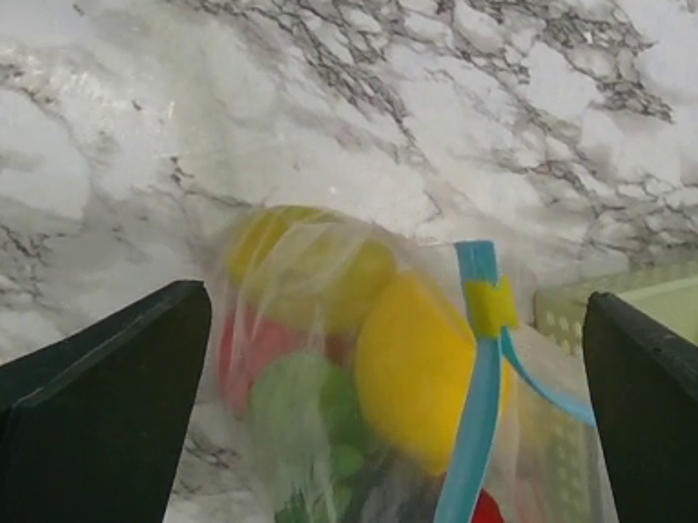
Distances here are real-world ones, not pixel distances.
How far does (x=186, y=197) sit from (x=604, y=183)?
0.273m

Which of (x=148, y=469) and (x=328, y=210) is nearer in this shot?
(x=148, y=469)

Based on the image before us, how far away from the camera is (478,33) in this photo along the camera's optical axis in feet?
1.415

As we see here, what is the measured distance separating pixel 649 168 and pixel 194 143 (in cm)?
30.8

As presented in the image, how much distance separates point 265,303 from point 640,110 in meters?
0.302

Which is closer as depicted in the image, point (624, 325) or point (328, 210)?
point (624, 325)

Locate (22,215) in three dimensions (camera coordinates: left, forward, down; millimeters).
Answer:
(161, 369, -23)

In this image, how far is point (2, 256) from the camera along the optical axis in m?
0.369

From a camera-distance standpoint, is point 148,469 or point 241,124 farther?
point 241,124

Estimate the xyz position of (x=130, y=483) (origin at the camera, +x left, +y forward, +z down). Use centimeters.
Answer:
(3.3, 11.4, 3.4)

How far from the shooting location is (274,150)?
402 millimetres

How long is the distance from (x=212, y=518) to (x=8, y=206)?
0.655 ft

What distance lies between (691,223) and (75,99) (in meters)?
0.411

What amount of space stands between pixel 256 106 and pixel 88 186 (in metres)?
0.096

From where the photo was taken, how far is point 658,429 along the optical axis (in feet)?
0.314

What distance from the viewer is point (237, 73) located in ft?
1.285

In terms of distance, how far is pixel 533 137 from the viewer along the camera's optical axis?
0.450 m

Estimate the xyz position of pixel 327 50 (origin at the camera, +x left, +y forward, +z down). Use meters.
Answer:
(0.012, 0.405, -0.121)

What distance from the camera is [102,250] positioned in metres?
0.382

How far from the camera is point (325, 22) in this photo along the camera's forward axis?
1.321 ft

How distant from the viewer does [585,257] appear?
47.2cm

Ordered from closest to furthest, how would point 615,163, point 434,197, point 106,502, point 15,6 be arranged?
point 106,502 → point 15,6 → point 434,197 → point 615,163

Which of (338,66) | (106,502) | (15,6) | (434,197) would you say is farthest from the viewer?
(434,197)
